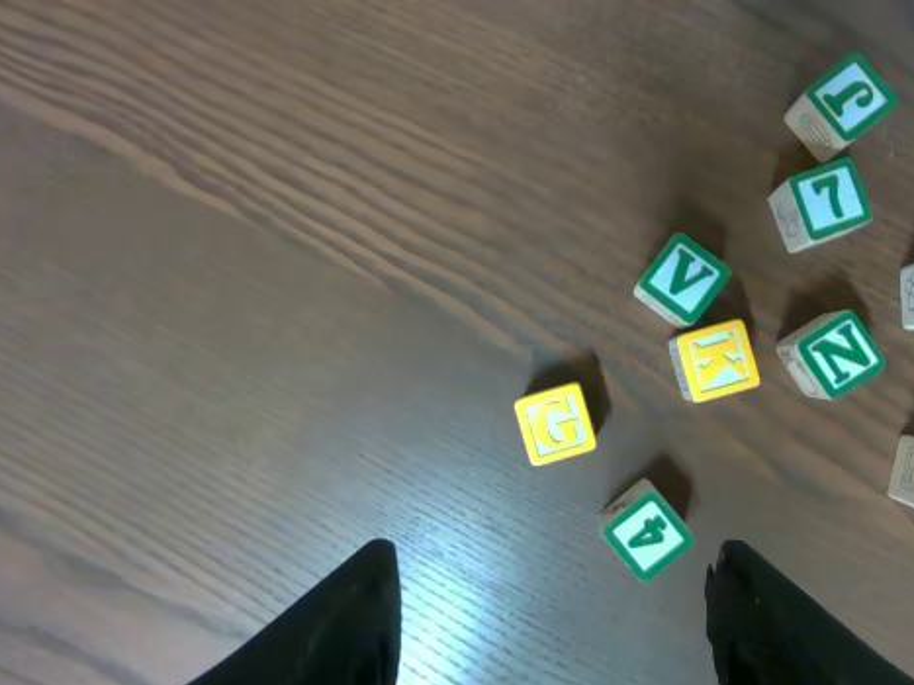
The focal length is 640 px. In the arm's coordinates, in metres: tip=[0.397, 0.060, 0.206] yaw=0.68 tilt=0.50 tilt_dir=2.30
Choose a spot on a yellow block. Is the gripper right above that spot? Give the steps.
Yellow block: at (554, 421)
Where the gripper would land: (556, 451)
Offset right in the picture ~ 0.000 m
Offset up in the picture ~ 0.013 m
Picture right, in the arm's axes = (cos(yaw), sin(yaw)) = (cos(0.68), sin(0.68)) = (0.778, 0.629)
Picture up, in the arm's axes = (-sin(yaw), cos(yaw)) = (-0.629, 0.778)
Move = offset right * picture right + offset up * picture up = 0.000 * (0.778, 0.629) + 0.013 * (-0.629, 0.778) = (-0.008, 0.010) m
Target = tip + move = (0.397, 0.060) + (-0.008, 0.010) = (0.389, 0.070) m
Distance to move = sqrt((-0.008)**2 + 0.010**2) = 0.013 m
Lined up (within 0.02 m)? 0.013 < 0.02, so yes
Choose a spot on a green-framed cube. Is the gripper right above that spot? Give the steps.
Green-framed cube: at (685, 276)
Where the gripper would land: (556, 451)
Offset right in the picture ~ 0.056 m
Offset up in the picture ~ 0.076 m
Picture right, in the arm's axes = (cos(yaw), sin(yaw)) = (cos(0.68), sin(0.68)) = (0.778, 0.629)
Picture up, in the arm's axes = (-sin(yaw), cos(yaw)) = (-0.629, 0.778)
Move = offset right * picture right + offset up * picture up = 0.056 * (0.778, 0.629) + 0.076 * (-0.629, 0.778) = (-0.004, 0.094) m
Target = tip + move = (0.397, 0.060) + (-0.004, 0.094) = (0.393, 0.154) m
Distance to move = sqrt((-0.004)**2 + 0.094**2) = 0.094 m
Lined up (within 0.02 m)? 0.094 >= 0.02, so no
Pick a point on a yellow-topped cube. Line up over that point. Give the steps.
Yellow-topped cube: at (711, 351)
Where the gripper would land: (556, 451)
Offset right in the picture ~ 0.066 m
Offset up in the picture ~ 0.044 m
Picture right, in the arm's axes = (cos(yaw), sin(yaw)) = (cos(0.68), sin(0.68)) = (0.778, 0.629)
Picture up, in the arm's axes = (-sin(yaw), cos(yaw)) = (-0.629, 0.778)
Move = offset right * picture right + offset up * picture up = 0.066 * (0.778, 0.629) + 0.044 * (-0.629, 0.778) = (0.024, 0.076) m
Target = tip + move = (0.397, 0.060) + (0.024, 0.076) = (0.421, 0.136) m
Distance to move = sqrt(0.024**2 + 0.076**2) = 0.080 m
Lined up before moving (within 0.02 m)? 0.080 >= 0.02, so no
